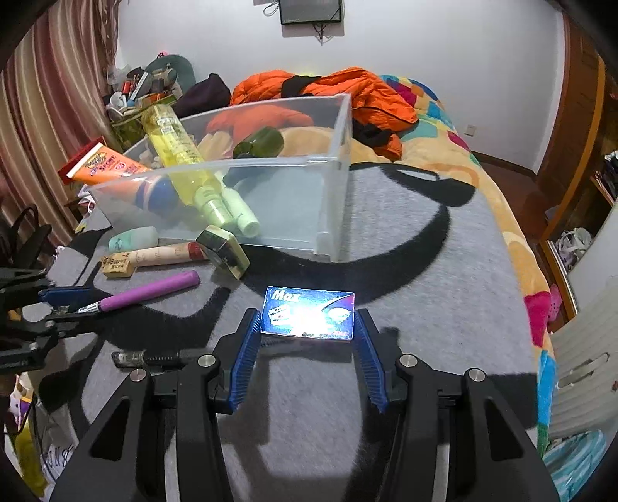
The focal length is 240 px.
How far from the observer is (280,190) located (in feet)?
0.423

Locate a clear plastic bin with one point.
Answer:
(331, 192)

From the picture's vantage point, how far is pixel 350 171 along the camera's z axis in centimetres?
22.7

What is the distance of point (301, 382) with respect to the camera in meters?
0.115

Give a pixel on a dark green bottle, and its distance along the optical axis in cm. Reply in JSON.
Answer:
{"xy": [262, 142], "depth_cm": 23.1}

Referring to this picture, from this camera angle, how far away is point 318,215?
0.139 metres

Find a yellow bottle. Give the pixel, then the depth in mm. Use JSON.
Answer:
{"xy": [174, 142], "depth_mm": 197}

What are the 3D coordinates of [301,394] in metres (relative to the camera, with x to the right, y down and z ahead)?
(-0.001, 0.073, 0.111)

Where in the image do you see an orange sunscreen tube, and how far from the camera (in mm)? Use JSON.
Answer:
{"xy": [108, 165], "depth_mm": 169}

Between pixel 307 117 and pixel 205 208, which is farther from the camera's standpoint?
pixel 307 117

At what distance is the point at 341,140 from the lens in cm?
12.3

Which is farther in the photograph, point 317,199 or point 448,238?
point 448,238

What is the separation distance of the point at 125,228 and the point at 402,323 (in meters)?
0.265

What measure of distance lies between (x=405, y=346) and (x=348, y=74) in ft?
2.764

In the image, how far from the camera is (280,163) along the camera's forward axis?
11.2 cm

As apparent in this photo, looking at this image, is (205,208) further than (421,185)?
No

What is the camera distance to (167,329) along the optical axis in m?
0.140

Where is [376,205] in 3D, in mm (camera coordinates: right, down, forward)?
(61, -43, 191)

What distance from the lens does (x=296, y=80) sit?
589 millimetres

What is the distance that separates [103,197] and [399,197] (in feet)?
0.911

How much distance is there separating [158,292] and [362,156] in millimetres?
421

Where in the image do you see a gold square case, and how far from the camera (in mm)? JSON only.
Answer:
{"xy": [224, 251], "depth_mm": 143}
